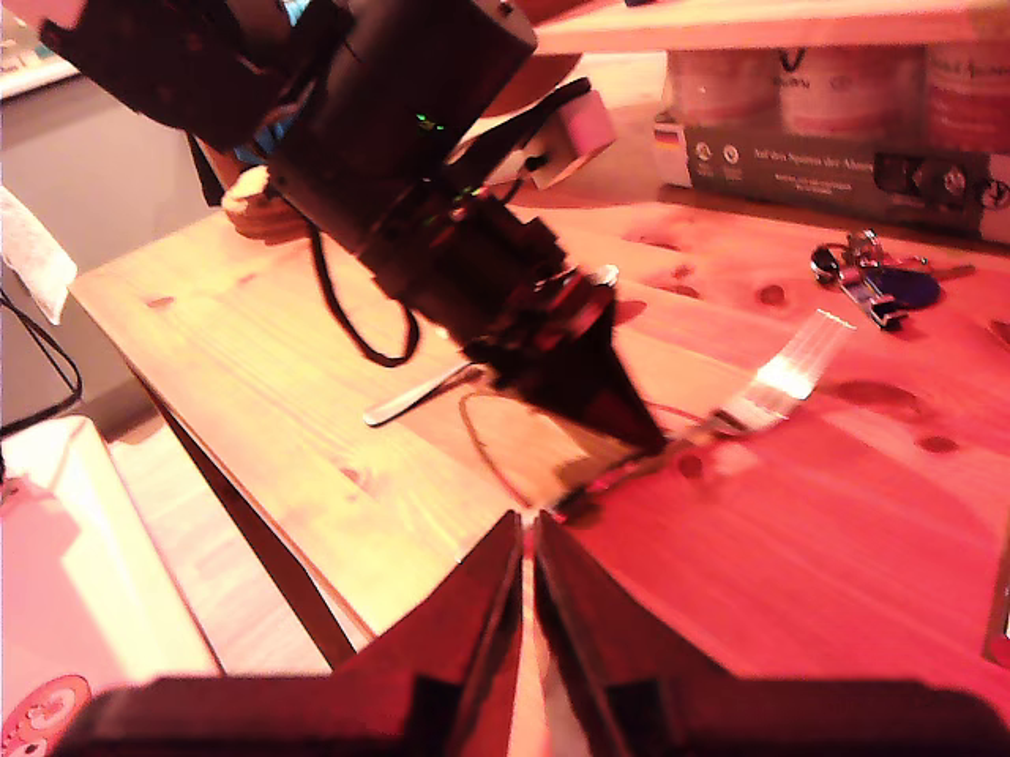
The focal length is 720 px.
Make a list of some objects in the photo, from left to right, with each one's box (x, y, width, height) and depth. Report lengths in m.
1. metal spoon: [363, 263, 256, 164]; 0.439 m
2. black cardboard box: [653, 114, 357, 130]; 0.433 m
3. white jar: [664, 50, 114, 76]; 0.542 m
4. white jar: [776, 47, 130, 92]; 0.466 m
5. bunch of keys: [811, 229, 130, 102]; 0.414 m
6. white jar: [926, 41, 84, 112]; 0.398 m

